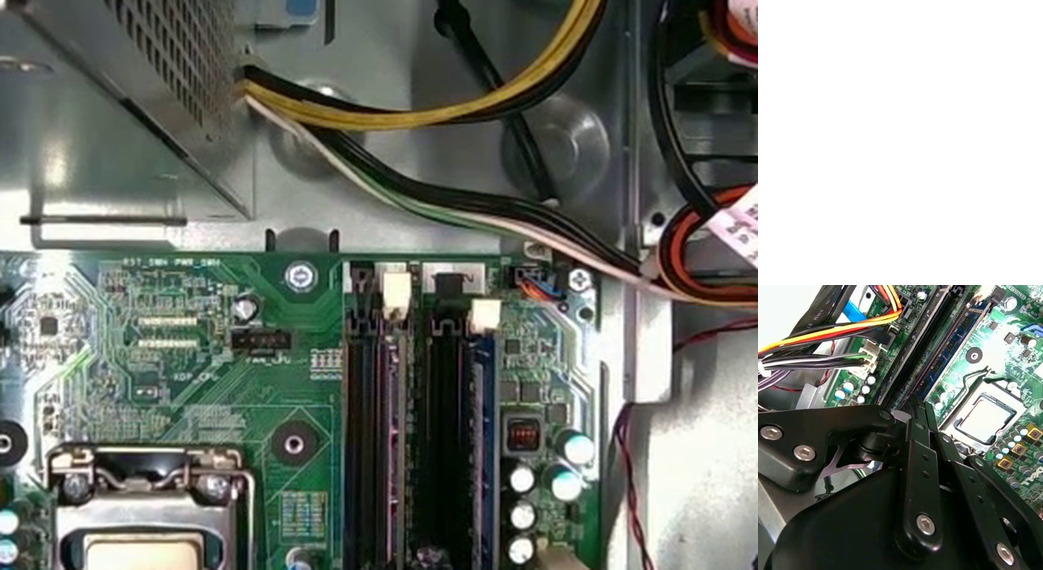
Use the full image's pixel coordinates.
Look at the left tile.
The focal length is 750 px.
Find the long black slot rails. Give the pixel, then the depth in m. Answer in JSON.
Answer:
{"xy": [371, 444], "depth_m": 0.189}

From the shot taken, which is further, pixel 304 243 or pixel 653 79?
pixel 304 243

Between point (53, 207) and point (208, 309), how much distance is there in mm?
45

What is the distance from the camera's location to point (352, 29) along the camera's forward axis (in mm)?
207

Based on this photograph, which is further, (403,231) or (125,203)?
(403,231)

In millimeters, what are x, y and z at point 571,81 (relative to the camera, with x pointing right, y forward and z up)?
(54, 210, 57)

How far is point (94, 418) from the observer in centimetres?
19.0

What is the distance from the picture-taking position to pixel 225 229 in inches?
7.91

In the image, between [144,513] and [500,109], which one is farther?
[144,513]

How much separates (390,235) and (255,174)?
4.0cm

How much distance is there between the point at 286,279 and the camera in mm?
193

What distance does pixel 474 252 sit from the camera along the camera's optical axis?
0.661 feet

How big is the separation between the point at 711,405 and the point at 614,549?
0.166ft

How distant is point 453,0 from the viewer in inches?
8.14

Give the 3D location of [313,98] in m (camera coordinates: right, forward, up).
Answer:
(-0.016, 0.176, 0.044)

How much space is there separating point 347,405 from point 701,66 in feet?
0.406

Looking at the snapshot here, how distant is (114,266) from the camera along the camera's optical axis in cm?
19.1

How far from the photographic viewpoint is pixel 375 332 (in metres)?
0.190
